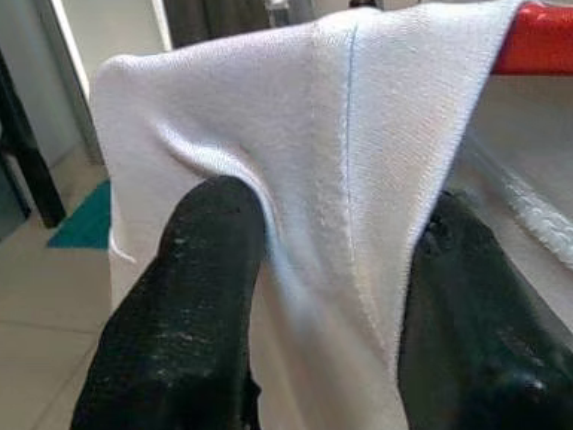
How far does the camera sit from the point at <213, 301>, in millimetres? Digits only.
68
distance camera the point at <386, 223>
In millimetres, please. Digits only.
83
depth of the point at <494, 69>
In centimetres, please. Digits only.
8.0
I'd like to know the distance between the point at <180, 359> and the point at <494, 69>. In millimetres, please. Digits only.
54
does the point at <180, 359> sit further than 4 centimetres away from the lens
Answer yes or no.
yes
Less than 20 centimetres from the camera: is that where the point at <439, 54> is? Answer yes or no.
yes
